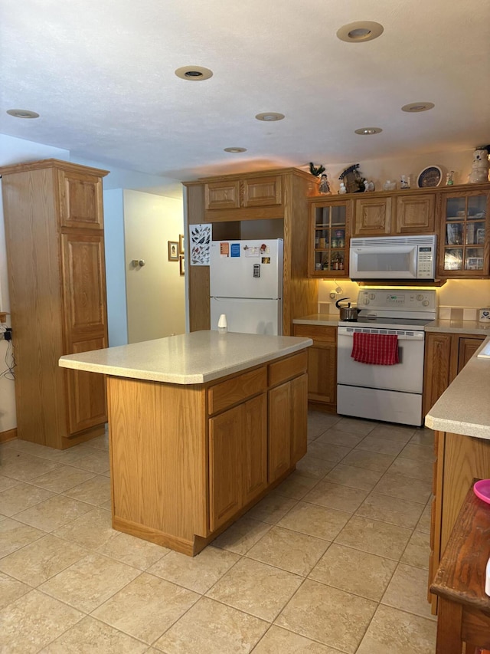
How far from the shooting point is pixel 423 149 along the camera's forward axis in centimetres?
423

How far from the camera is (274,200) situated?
4504mm

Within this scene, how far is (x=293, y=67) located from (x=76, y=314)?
89.2 inches

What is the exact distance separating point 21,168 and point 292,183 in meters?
2.24

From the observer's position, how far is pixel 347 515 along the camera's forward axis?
267 cm

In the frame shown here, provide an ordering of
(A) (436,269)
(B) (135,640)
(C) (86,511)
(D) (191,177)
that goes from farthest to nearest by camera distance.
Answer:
(D) (191,177)
(A) (436,269)
(C) (86,511)
(B) (135,640)

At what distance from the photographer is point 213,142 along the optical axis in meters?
4.05

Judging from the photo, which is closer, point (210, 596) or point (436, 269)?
point (210, 596)

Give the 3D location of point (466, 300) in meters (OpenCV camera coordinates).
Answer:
(2.00, -0.24, 4.39)

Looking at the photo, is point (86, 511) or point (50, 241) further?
point (50, 241)

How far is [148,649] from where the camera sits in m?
1.71

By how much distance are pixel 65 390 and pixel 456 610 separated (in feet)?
10.4

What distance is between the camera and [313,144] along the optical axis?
408cm

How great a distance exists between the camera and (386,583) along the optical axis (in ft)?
6.86

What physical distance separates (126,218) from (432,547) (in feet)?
17.6

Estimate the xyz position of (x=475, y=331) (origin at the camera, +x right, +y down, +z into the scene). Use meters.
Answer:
(1.80, 0.04, 3.82)

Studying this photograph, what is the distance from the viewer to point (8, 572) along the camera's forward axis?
2.17 meters

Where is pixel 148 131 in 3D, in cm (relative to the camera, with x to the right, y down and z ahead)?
(-74, -148, 370)

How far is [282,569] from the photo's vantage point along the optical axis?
2.19 metres

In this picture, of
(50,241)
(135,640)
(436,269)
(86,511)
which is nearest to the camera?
(135,640)

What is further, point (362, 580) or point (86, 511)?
point (86, 511)

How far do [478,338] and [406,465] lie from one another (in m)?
1.22

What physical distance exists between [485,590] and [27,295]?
3.55 m
